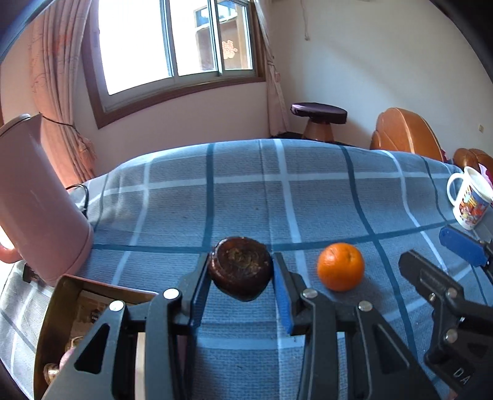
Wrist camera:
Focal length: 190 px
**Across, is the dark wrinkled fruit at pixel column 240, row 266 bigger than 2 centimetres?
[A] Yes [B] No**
A

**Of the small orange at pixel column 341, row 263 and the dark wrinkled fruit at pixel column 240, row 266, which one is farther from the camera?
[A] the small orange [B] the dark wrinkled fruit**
A

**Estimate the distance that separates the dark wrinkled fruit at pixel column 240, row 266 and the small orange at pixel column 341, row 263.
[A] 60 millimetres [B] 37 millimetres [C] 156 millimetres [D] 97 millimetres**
D

